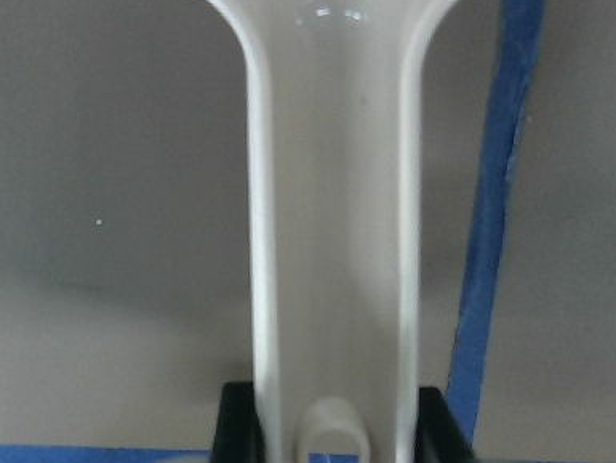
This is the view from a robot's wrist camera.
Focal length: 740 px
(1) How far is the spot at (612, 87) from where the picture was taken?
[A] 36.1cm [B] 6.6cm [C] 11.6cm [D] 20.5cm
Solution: D
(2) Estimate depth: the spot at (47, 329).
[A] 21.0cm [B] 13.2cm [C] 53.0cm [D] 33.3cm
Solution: A
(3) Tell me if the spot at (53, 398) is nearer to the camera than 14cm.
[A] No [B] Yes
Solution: A
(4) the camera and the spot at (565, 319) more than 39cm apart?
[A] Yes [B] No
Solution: B
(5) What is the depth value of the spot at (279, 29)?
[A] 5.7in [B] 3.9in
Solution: A
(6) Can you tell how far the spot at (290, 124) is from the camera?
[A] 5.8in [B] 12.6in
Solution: A
